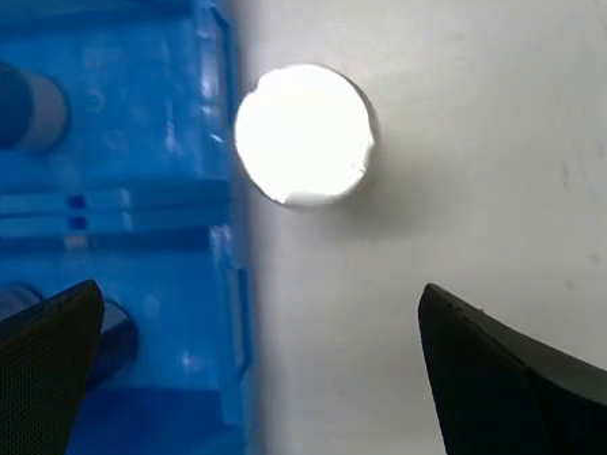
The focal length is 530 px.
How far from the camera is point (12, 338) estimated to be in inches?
3.84

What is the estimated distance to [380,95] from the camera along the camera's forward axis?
34.9 cm

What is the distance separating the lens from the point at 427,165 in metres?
0.35

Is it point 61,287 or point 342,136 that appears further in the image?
point 61,287

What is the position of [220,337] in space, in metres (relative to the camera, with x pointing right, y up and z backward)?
(-0.051, -0.068, -0.324)

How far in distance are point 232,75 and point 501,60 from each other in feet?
0.55

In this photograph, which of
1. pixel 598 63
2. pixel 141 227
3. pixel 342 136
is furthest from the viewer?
pixel 598 63

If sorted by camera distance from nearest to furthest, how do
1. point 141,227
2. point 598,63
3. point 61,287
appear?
point 141,227
point 598,63
point 61,287

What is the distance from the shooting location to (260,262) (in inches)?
14.68

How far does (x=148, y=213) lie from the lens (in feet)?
0.90

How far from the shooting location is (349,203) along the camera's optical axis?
14.15 inches

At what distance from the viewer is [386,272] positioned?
1.182 feet

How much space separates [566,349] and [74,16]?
0.41 meters

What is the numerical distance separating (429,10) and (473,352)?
28.6cm

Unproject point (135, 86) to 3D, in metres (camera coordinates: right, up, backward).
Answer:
(-0.119, 0.100, -0.371)

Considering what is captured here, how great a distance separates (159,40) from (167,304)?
0.19m

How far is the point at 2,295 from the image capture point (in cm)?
36.5

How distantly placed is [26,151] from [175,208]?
158mm

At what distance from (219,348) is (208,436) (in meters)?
0.05

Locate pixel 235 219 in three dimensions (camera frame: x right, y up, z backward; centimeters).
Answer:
(-4.2, 0.5, -32.4)

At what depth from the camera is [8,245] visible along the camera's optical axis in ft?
1.31

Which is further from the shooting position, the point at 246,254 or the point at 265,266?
the point at 265,266

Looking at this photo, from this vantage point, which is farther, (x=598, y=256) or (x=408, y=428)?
(x=408, y=428)
